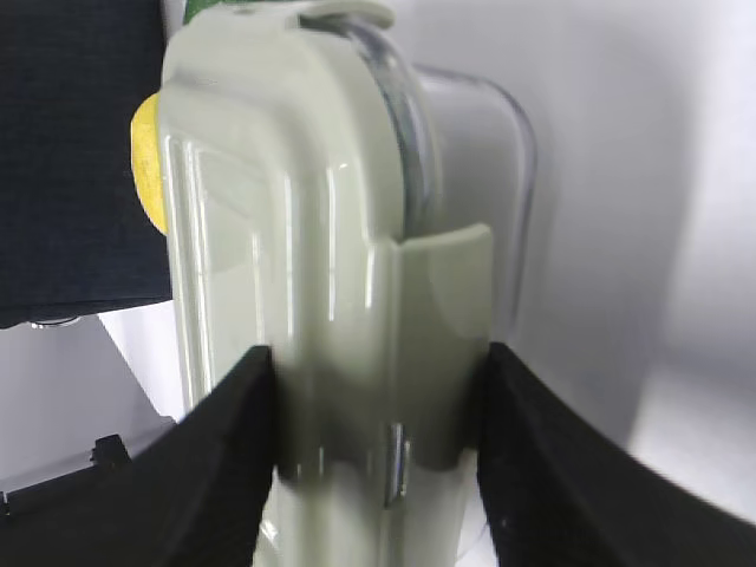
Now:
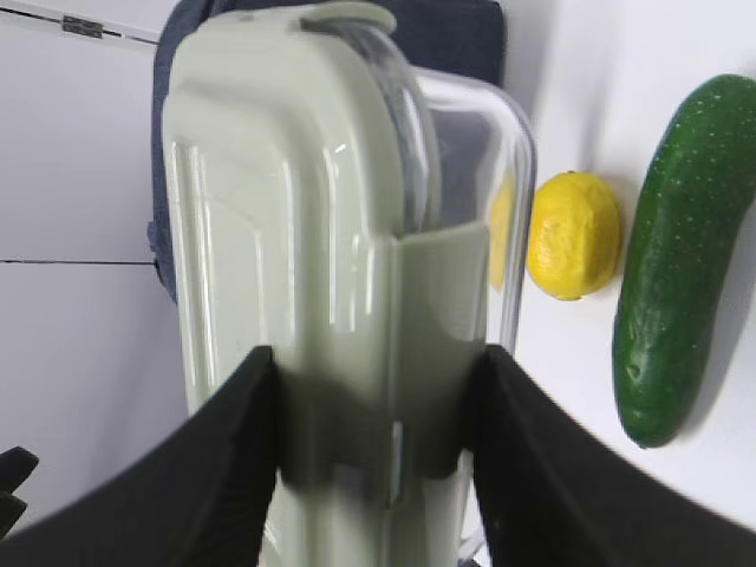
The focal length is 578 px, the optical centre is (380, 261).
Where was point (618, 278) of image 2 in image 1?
hidden
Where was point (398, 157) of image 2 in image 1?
moved
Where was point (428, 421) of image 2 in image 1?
moved
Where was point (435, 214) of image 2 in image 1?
moved
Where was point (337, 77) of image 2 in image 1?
moved
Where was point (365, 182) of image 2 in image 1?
moved
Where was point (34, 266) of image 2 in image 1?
out of view
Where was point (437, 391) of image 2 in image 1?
moved
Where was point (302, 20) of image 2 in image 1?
moved
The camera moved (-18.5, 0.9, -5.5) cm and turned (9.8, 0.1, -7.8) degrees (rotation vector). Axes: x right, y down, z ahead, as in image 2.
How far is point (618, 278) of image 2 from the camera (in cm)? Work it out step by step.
Same point in image 1: hidden, so can't triangulate
Depth by eye ≈ 32.2 cm
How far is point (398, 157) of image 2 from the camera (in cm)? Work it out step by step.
Same point in image 1: it moved, so can't triangulate
Depth by eye ≈ 9.2 cm
